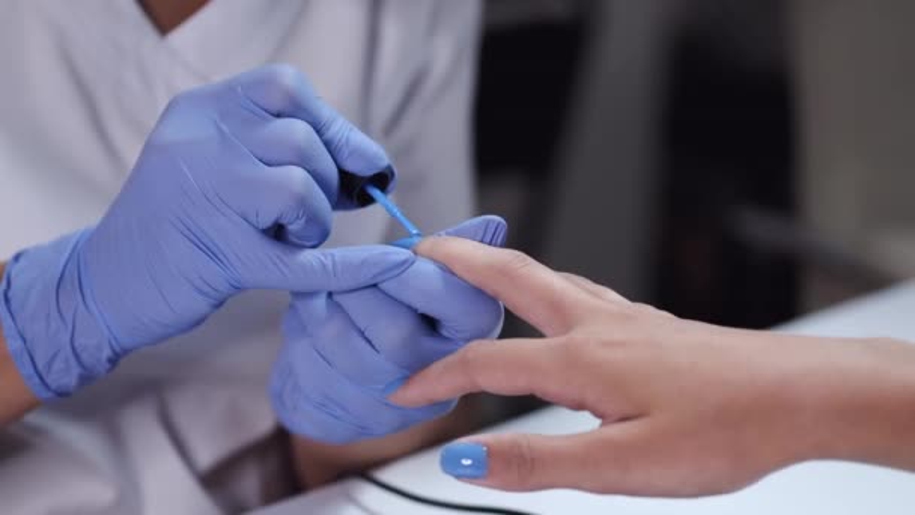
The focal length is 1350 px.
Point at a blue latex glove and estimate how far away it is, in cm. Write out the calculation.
Position in the image: (376, 347)
Edge pixels: (280, 419), (503, 241)
Size in pixels = √((503 − 280)² + (419 − 241)²) = 285 px
Real size ≈ 11.5 cm
Distance from the camera = focal length × real size / size in pixels = 1350 × 11.5 / 285 = 54.5 cm
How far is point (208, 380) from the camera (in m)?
0.638
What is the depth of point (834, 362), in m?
0.477
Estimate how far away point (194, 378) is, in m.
0.635
